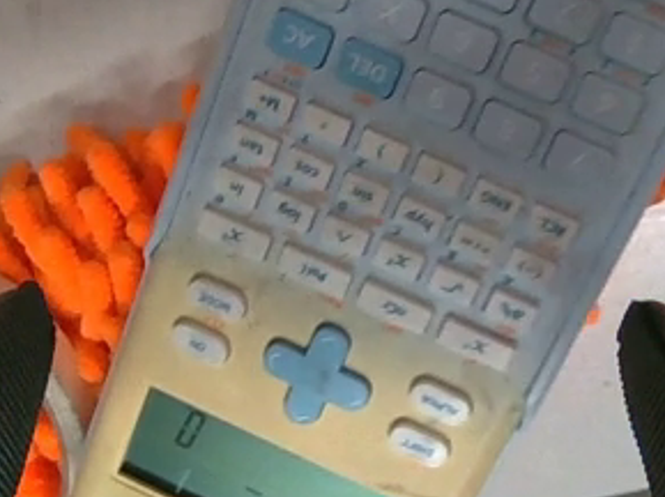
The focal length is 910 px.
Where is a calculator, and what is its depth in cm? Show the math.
Location: (482, 33)
Edge pixels: (187, 138), (592, 303)
Apparent size = sqrt((592 - 187)^2 + (303 - 138)^2) = 437 px
Physical size ≈ 7.9 cm
Depth = focal length * physical size / apparent size = 910 * 7.9 / 437 = 16.5 cm
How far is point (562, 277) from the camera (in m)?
0.16
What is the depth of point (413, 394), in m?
0.17
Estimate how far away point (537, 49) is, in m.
0.15
